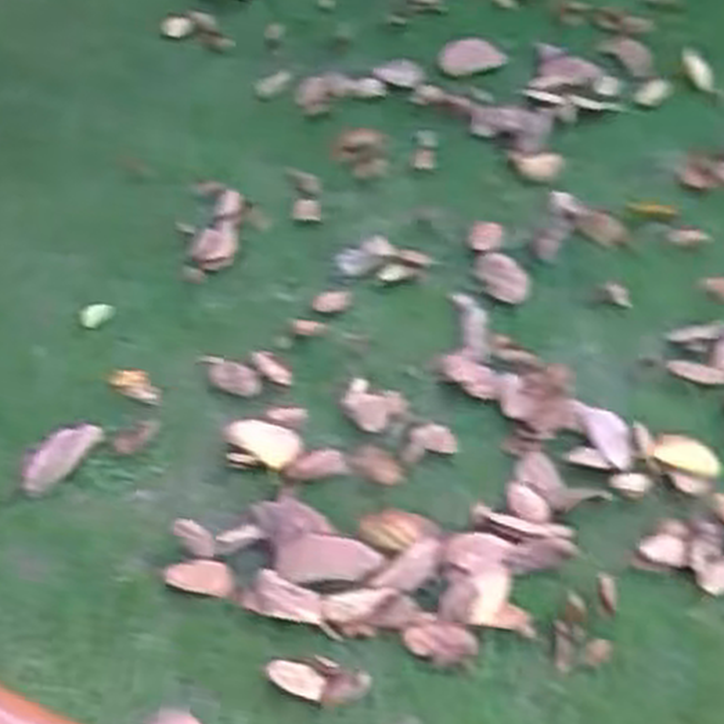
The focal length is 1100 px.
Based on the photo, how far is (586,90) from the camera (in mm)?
2626

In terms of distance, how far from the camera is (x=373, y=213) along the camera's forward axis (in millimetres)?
2267

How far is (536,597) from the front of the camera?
62.91 inches

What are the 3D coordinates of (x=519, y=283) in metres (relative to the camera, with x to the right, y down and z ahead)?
(0.287, -0.144, 2.093)

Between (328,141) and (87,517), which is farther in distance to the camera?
(328,141)

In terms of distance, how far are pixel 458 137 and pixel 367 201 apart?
12.21 inches

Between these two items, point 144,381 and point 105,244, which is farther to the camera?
point 105,244

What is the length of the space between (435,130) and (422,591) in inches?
50.49

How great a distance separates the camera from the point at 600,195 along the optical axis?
2.344 metres

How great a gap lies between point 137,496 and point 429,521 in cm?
44.9

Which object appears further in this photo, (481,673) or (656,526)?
(656,526)

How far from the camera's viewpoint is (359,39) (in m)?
2.862

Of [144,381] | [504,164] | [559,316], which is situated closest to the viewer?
[144,381]

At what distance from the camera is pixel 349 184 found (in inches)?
92.47

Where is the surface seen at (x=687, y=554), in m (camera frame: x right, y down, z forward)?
(0.463, 0.277, 1.617)

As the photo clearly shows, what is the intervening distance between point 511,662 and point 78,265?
1135 millimetres

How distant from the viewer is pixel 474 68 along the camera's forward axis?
8.864ft

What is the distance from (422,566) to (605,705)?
300mm

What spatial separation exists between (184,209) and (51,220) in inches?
10.70

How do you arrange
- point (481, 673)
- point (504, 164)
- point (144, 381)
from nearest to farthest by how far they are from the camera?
point (481, 673) < point (144, 381) < point (504, 164)

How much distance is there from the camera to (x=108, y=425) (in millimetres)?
1739

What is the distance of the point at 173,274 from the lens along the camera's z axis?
2.073 metres

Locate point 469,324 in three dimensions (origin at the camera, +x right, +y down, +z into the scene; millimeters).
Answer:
(191, -66, 2025)
